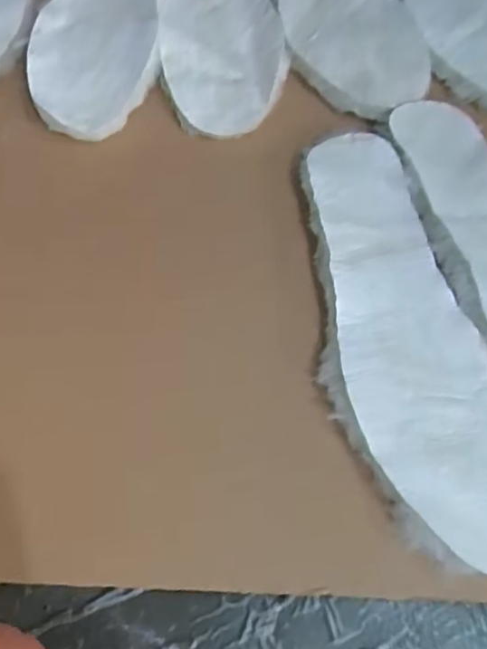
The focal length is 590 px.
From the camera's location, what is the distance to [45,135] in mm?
384

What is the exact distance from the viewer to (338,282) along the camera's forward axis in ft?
1.121

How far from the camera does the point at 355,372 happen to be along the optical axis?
0.320 metres

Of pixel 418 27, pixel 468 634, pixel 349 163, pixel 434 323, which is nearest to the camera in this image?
pixel 468 634

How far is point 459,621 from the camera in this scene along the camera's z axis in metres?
0.302

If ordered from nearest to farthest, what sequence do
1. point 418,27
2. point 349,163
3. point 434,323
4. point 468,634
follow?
point 468,634 < point 434,323 < point 349,163 < point 418,27

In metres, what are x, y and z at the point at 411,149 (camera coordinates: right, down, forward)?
(0.105, -0.110, 0.370)

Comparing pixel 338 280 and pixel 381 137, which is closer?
pixel 338 280

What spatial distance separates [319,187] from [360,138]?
5.0 cm

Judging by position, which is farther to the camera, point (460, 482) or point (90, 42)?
point (90, 42)

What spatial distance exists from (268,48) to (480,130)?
0.156 meters

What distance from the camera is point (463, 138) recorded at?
0.383 metres

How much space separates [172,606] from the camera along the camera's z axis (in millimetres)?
298

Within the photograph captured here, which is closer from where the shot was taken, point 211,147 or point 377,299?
point 377,299

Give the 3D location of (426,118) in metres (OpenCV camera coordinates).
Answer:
(0.121, -0.136, 0.387)

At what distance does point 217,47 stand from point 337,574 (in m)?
0.344

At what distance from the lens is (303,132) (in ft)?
1.299

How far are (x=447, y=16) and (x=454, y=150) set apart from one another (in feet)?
0.408

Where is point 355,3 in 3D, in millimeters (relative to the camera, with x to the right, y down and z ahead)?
(83, -238, 427)

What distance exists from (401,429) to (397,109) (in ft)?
0.696

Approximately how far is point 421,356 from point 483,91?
206 mm

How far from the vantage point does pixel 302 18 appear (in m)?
0.421

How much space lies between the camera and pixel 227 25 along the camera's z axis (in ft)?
1.377
